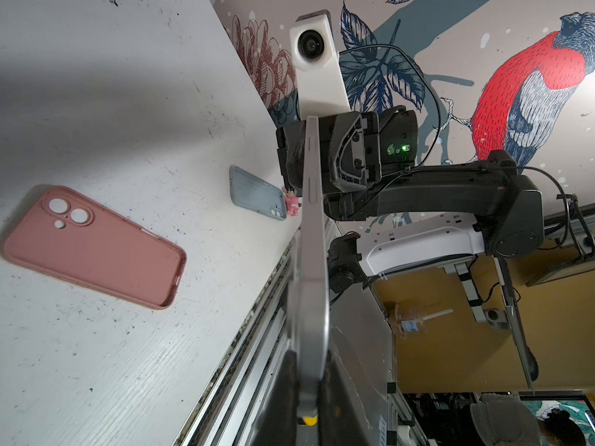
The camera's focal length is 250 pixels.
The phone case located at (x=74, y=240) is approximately three inches in width.
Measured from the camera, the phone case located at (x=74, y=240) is ten inches away.
